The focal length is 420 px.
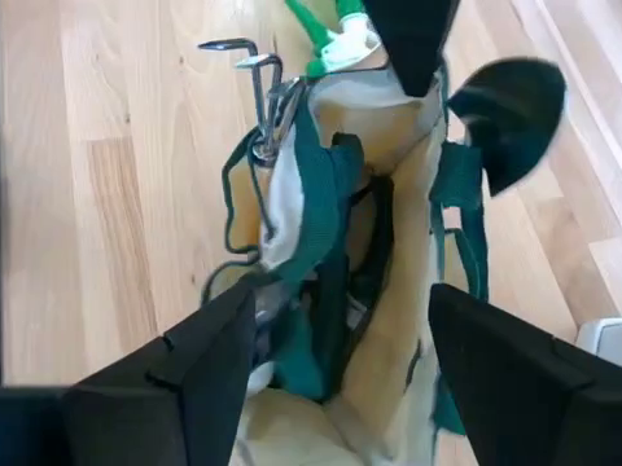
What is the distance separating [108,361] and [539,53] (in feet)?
1.672

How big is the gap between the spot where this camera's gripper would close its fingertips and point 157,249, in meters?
0.234

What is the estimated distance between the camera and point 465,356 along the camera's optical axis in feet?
0.284

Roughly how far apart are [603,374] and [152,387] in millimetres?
66

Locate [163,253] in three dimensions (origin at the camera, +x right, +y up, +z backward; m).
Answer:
(-0.108, -0.015, -0.309)

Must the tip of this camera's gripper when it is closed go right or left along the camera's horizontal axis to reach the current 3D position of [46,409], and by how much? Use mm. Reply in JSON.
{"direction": "left", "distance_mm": 31}

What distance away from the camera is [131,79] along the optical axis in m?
0.352

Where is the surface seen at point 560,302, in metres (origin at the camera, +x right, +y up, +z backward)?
(0.211, -0.059, -0.355)

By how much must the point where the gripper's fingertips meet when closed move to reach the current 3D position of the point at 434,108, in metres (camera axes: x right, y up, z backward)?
(0.046, 0.074, -0.079)

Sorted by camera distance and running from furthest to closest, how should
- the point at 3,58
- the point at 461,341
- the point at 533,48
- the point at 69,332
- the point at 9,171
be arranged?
the point at 533,48 > the point at 3,58 > the point at 9,171 > the point at 69,332 > the point at 461,341

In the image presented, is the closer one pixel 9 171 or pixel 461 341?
pixel 461 341

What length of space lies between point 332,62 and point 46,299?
0.983 feet

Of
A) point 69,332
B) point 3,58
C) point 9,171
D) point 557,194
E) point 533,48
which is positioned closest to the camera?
point 69,332

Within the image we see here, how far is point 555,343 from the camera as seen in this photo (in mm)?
73

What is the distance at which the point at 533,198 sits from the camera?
38.7cm

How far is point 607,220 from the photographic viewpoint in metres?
0.394

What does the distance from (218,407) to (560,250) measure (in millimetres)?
382

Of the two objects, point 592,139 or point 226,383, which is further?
point 592,139

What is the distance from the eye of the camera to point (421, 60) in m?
0.180

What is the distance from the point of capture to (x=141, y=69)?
0.357 metres

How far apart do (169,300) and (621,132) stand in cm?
47.4

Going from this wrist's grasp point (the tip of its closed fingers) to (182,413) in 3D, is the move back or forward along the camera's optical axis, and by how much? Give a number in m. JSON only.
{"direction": "back", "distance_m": 0.050}

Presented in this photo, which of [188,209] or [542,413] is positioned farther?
[188,209]

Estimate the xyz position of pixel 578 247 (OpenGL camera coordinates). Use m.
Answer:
(0.241, -0.013, -0.378)

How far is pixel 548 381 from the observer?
63mm

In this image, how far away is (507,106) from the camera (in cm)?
14.8

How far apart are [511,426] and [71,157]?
34.4cm
